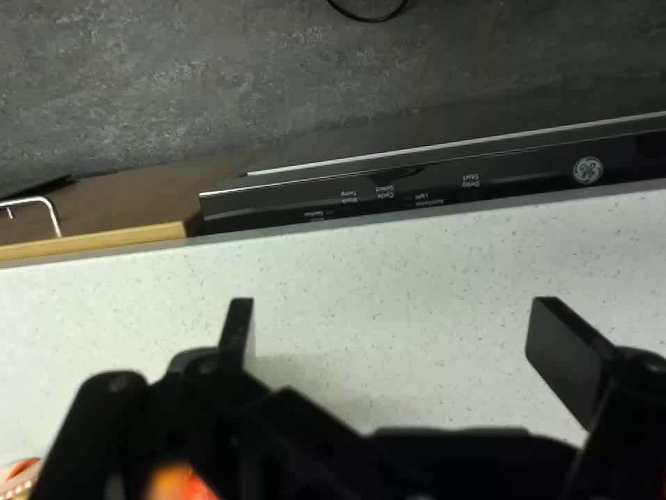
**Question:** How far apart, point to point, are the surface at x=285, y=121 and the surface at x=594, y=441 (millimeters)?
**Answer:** 1229 mm

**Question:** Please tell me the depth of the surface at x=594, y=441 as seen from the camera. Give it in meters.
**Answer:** 0.088 m

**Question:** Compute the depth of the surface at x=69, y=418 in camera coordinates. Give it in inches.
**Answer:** 3.7 in

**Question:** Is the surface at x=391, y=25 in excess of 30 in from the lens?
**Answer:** yes

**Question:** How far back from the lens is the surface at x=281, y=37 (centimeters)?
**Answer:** 118.8 cm

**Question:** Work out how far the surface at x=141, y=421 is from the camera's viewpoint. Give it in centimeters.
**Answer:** 10.0 cm

